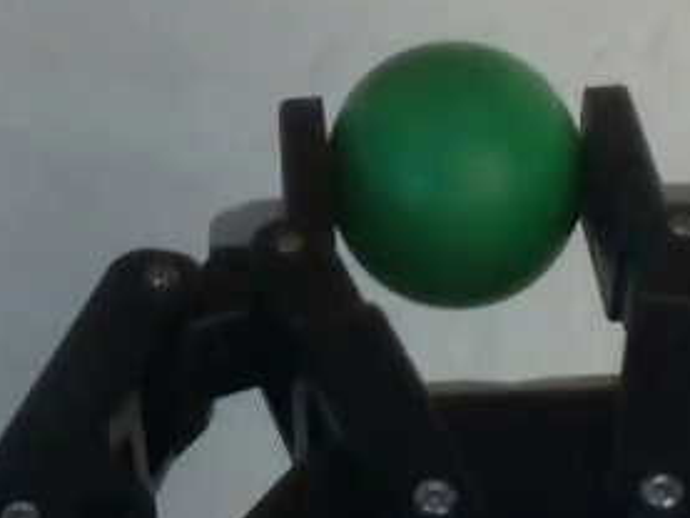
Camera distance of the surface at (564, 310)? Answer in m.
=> I'd say 0.509 m.
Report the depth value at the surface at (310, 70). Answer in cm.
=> The surface at (310, 70) sits about 47.1 cm away.
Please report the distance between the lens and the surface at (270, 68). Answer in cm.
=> 47.1 cm, roughly.
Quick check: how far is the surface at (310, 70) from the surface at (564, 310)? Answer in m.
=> 0.119 m or so.
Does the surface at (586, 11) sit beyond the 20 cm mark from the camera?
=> yes
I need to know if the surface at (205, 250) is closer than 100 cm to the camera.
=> yes
